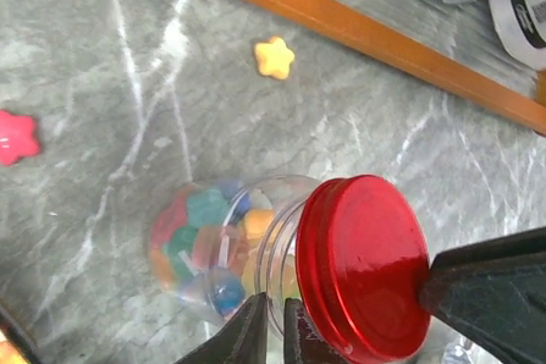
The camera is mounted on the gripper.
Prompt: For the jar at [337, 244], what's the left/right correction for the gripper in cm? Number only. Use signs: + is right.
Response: 1.9

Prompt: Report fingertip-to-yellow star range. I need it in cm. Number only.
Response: 17.5

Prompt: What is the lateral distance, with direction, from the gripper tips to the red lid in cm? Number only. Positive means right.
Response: 2.7

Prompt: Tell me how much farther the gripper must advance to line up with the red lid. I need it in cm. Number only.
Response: 1.3

